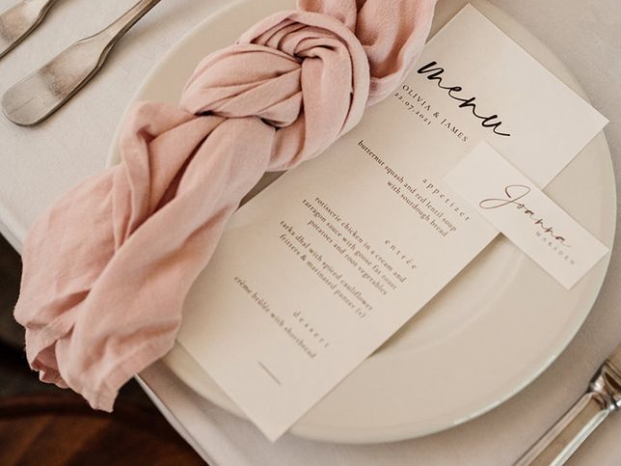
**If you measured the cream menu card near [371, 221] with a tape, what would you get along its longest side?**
Roughly 21.9 cm at its longest.

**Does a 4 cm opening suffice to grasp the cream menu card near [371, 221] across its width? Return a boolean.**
false

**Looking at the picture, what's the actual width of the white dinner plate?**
Around 22.0 cm across.

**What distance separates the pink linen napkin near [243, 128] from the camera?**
54.0 cm.

